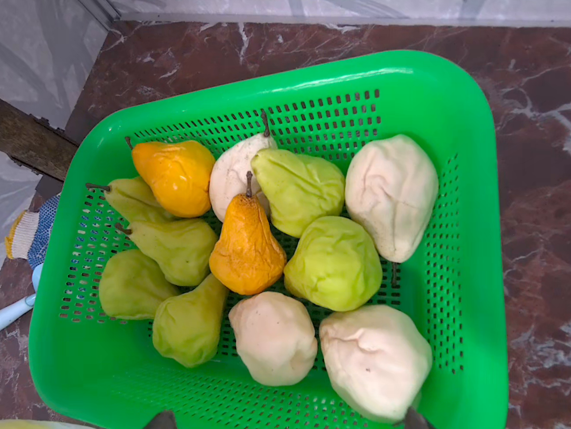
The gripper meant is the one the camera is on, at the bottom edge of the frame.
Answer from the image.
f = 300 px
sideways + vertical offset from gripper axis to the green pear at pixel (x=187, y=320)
86 millimetres left, then 74 millimetres down
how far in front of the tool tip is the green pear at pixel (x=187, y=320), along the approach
about 143 millimetres
